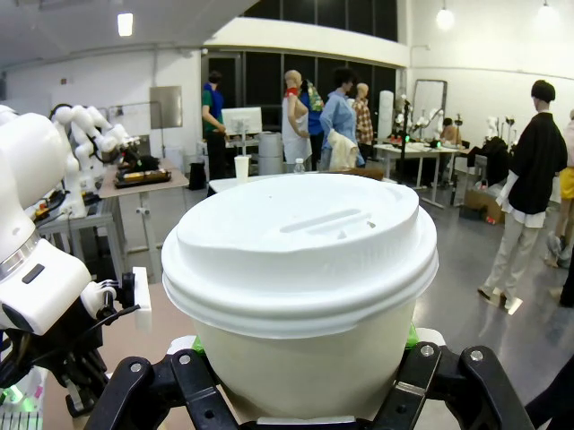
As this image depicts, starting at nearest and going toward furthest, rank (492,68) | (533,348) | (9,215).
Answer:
(9,215)
(533,348)
(492,68)

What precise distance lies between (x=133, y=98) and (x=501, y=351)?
6233 millimetres

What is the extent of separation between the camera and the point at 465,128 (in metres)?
5.60

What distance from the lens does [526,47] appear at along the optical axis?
3972 mm

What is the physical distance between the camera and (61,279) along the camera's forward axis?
18.9 centimetres

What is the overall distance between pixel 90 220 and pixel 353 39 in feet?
21.03

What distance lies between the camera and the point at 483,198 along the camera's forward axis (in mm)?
3929

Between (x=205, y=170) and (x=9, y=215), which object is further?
(x=205, y=170)

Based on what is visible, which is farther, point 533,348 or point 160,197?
point 160,197

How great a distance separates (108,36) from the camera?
3.80 metres

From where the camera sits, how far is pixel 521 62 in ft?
13.67

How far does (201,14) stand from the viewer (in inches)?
139.14

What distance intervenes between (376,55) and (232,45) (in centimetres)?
321.7

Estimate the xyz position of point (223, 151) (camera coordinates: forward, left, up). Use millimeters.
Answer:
(4364, 870, 962)

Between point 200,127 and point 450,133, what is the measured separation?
466.0 centimetres

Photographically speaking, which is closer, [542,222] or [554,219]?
[542,222]

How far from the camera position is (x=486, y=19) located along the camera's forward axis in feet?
14.62

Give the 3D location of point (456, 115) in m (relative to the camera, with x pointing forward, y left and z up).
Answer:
(5.715, -3.403, 2.146)

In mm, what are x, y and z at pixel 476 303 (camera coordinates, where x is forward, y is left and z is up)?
(2261, -1517, -651)

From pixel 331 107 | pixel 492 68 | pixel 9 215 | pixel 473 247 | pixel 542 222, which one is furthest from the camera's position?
pixel 492 68

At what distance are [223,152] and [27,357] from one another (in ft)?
14.31

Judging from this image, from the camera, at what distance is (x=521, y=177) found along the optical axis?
183.5 cm

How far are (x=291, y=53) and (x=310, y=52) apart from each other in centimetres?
41.5
